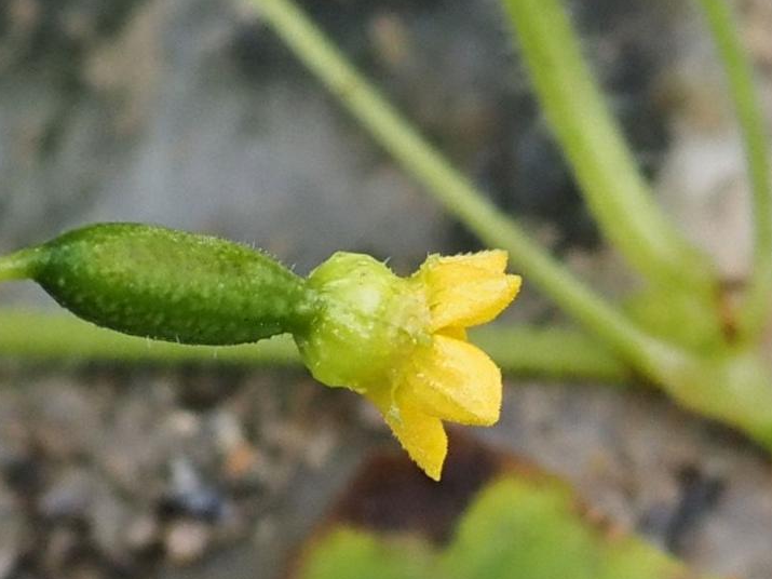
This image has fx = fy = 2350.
- The yellow flower seen at 410,340: how wide (mm)? Leave out the unit.
= 14
- Tell me the actual length of the spiny green fruit seen at 172,284. Measure in mm. Leave out the unit.
= 20
- What width must the gripper clear to close on the spiny green fruit seen at 172,284 (mm)? Leave out the unit.
= 7
